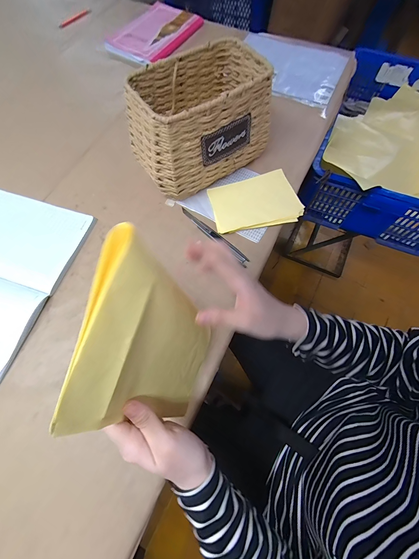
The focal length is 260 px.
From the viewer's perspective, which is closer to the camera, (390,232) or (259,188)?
(259,188)

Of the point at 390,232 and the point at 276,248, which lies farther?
the point at 276,248

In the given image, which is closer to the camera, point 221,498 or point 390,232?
point 221,498

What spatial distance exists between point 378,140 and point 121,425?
1.050 meters

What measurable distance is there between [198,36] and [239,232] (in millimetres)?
659

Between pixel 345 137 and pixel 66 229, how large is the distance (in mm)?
864

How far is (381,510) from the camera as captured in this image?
0.242 m

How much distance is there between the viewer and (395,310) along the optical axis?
1226 millimetres

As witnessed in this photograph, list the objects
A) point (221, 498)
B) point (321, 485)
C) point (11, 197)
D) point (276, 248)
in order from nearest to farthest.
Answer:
point (221, 498) → point (321, 485) → point (11, 197) → point (276, 248)

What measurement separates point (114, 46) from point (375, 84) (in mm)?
930

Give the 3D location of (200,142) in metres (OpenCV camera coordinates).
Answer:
(-0.014, -0.228, 0.425)

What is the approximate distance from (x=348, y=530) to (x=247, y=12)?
95.20 inches

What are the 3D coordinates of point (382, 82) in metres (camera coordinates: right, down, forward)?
(0.650, -0.739, 0.960)

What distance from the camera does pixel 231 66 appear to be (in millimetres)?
493

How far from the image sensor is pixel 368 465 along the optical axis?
0.298 meters

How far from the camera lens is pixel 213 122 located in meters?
0.410

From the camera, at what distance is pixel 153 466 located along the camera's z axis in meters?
0.226

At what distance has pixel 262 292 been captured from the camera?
0.983 feet

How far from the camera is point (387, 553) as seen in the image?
210mm

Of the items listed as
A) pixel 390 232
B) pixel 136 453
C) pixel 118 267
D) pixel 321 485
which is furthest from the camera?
pixel 390 232

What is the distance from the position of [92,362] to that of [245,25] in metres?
2.349

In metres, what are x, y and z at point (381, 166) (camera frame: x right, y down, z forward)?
(0.557, -0.365, 0.827)

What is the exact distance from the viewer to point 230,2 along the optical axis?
1630 mm
